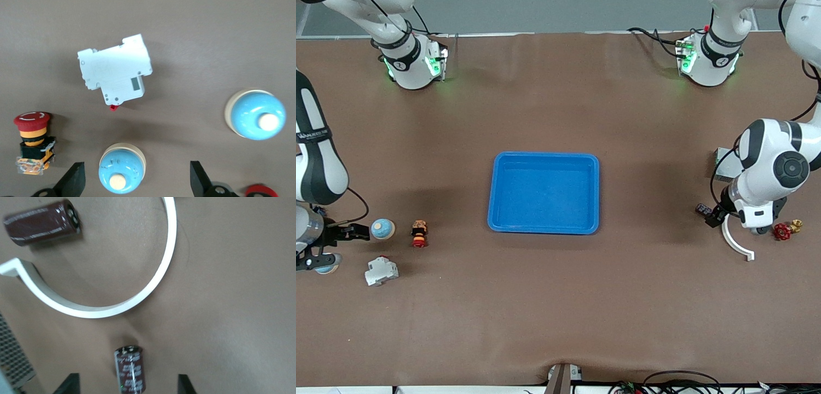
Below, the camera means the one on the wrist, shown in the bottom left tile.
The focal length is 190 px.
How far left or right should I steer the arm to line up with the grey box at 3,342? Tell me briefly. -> Should be 142 millimetres to the left.
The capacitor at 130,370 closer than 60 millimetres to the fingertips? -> Yes
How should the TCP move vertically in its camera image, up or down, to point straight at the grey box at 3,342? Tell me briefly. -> Up from the camera's view.
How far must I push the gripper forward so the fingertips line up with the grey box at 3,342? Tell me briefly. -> Estimated 48 millimetres.
